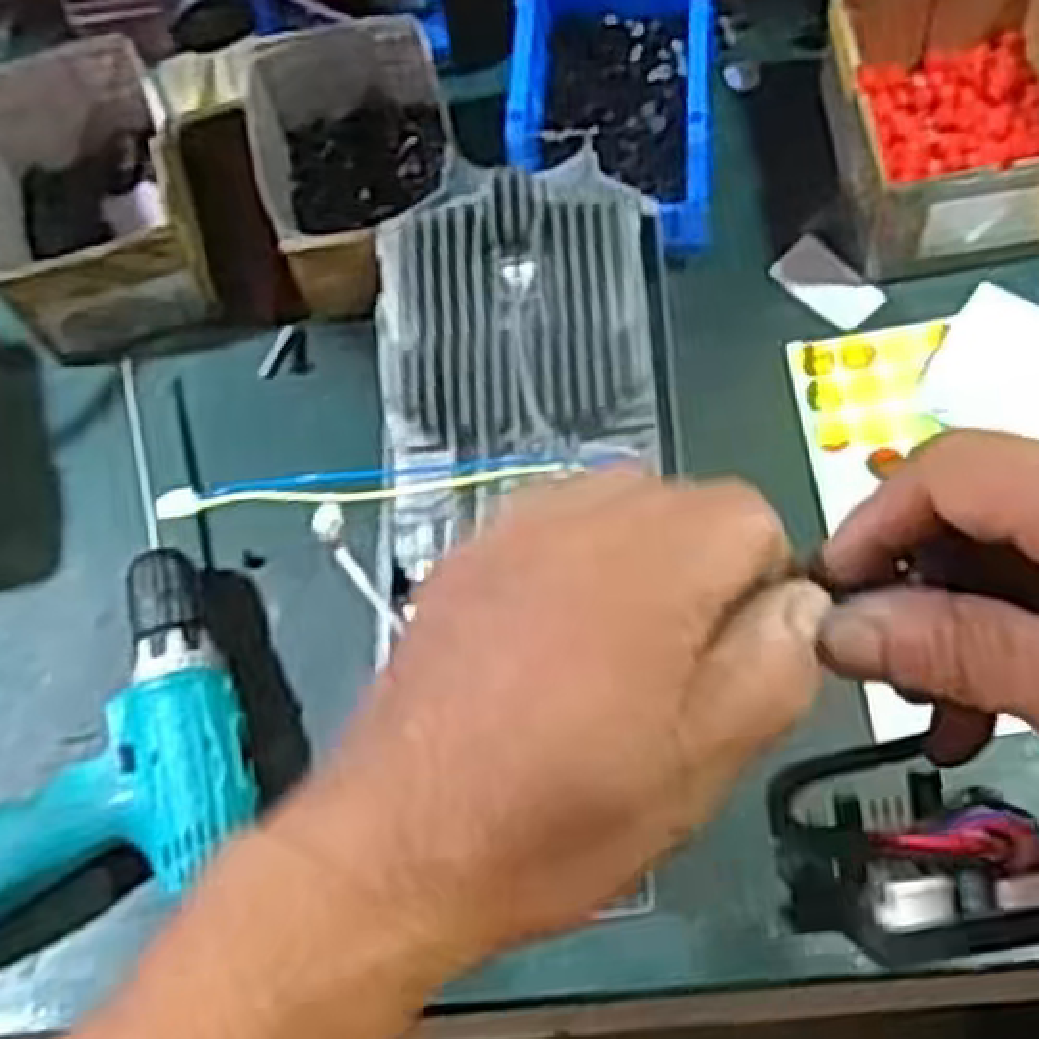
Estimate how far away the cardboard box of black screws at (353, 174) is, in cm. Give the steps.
Opposite edges: (346, 24), (346, 319)
Physical size ≈ 17.4 cm
Apparent size = 319 − 24 = 295 px
Focal length ≈ 1460 px
Depth = focal length × physical size / apparent size = 1460 × 17.4 / 295 = 86.1 cm
